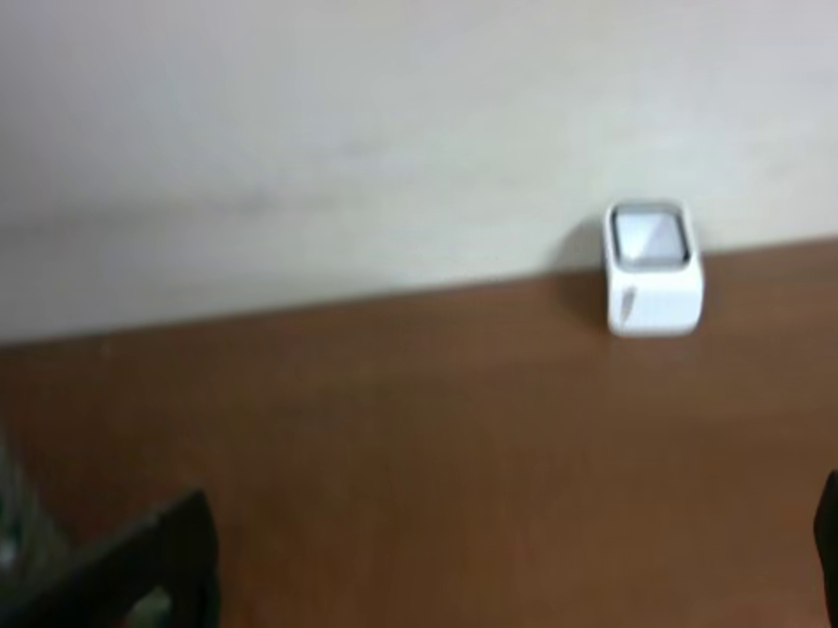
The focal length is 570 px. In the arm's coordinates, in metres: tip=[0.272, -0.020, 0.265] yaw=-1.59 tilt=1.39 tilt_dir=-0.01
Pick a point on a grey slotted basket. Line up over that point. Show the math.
Grey slotted basket: at (2, 539)
Where the gripper would land: below the image
Offset right in the image: about -0.275 m
Offset up in the image: about 0.113 m
Image right, in the arm's axes = (cos(yaw), sin(yaw)) = (cos(-1.59), sin(-1.59)) = (-0.019, -1.000)
Image up, in the arm's axes = (-sin(yaw), cos(yaw)) = (1.000, -0.019)
Move = offset right * image right + offset up * image up = -0.275 * (-0.019, -1.000) + 0.113 * (1.000, -0.019) = (0.118, 0.273) m
Target = tip + move = (0.272, -0.020) + (0.118, 0.273) = (0.390, 0.253) m
Distance to move = sqrt(0.118^2 + 0.273^2) = 0.297 m
Lined up before moving (within 0.02 m)? 0.297 >= 0.02, so no
